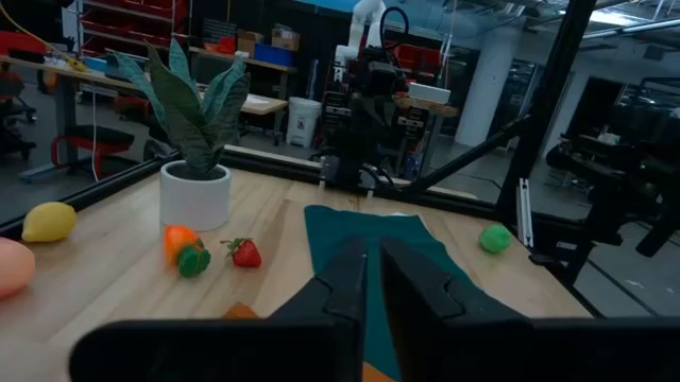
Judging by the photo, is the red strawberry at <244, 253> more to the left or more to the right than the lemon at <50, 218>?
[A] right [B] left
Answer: A
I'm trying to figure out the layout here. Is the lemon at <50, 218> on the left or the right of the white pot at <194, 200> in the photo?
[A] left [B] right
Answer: A
